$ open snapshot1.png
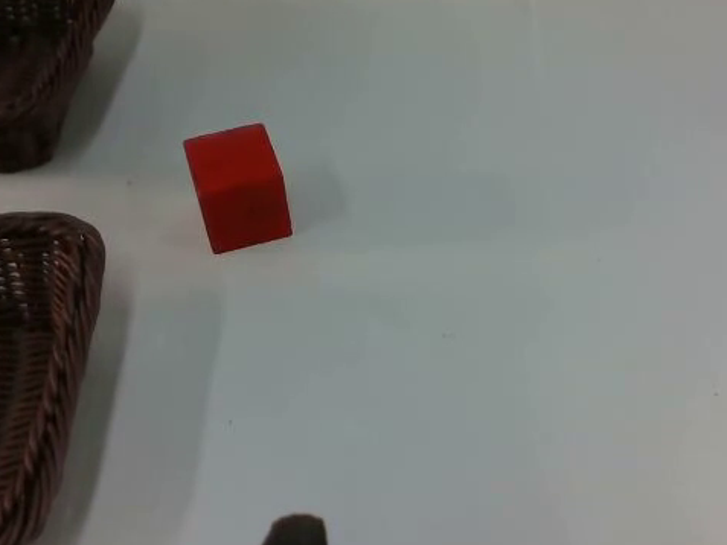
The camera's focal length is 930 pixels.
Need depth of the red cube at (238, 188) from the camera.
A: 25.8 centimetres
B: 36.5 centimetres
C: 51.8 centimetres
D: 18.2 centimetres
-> C
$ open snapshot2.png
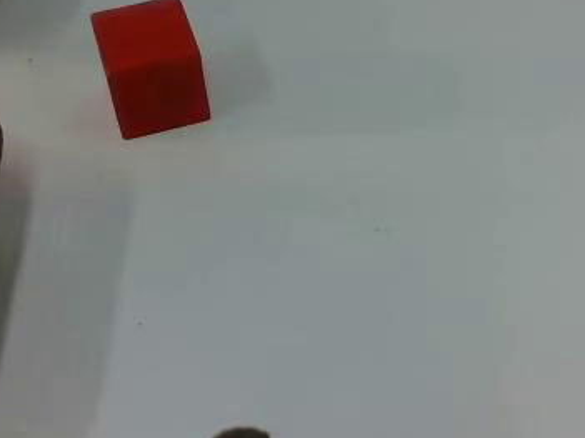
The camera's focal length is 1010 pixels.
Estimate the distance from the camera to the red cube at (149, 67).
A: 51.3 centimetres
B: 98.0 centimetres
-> A
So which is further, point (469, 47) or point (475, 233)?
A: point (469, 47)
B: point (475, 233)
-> A
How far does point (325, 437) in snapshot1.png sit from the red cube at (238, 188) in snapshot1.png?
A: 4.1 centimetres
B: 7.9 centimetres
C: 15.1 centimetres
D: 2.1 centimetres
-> C
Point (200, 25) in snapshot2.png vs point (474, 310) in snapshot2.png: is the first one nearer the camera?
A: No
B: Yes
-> A
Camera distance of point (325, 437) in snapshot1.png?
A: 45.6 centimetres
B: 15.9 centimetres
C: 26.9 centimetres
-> A
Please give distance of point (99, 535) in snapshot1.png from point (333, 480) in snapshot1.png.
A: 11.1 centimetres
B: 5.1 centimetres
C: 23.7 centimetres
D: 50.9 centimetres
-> A
